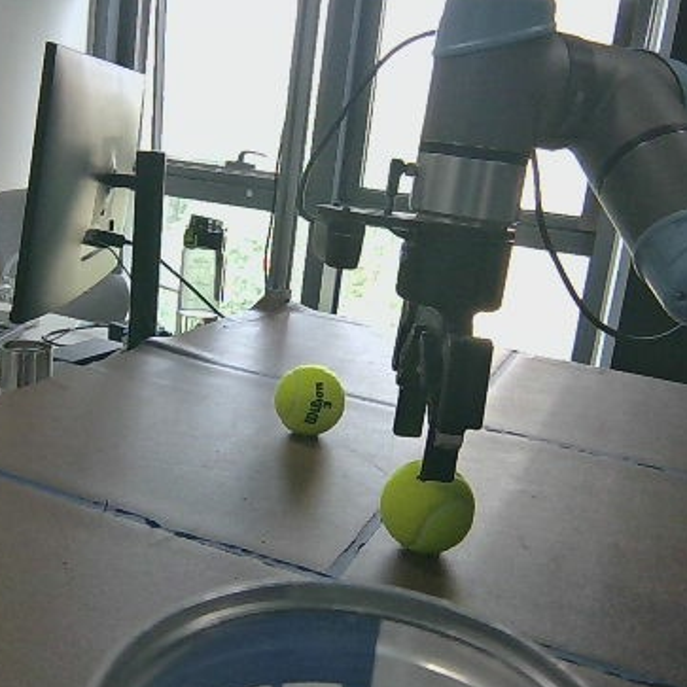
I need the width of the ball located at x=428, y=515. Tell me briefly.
Side to side, the width of the ball located at x=428, y=515 is about 63 mm.
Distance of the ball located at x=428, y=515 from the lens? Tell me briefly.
The range from the camera to the ball located at x=428, y=515 is 607 mm.
